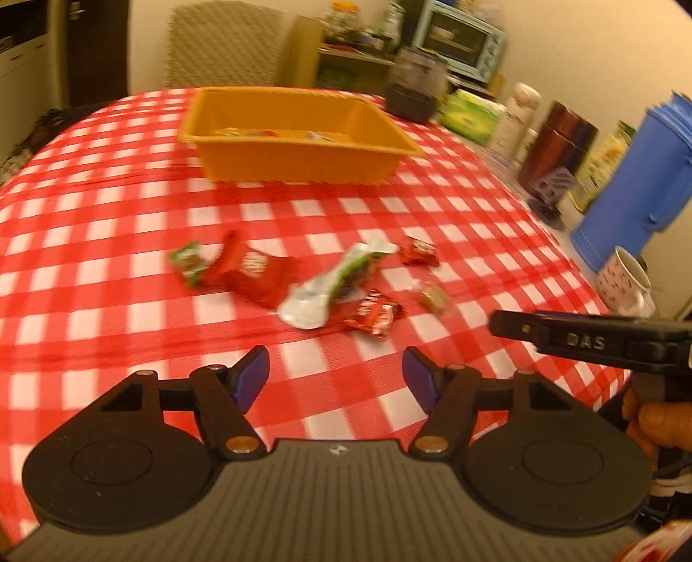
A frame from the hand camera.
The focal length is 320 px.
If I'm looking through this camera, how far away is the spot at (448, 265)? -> 325 millimetres
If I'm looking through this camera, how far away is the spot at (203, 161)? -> 302 millimetres
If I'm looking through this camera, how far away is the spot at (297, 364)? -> 216 millimetres
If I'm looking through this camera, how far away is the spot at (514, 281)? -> 335 millimetres
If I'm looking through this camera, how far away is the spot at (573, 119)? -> 424 millimetres
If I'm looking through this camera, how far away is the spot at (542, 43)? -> 889 millimetres
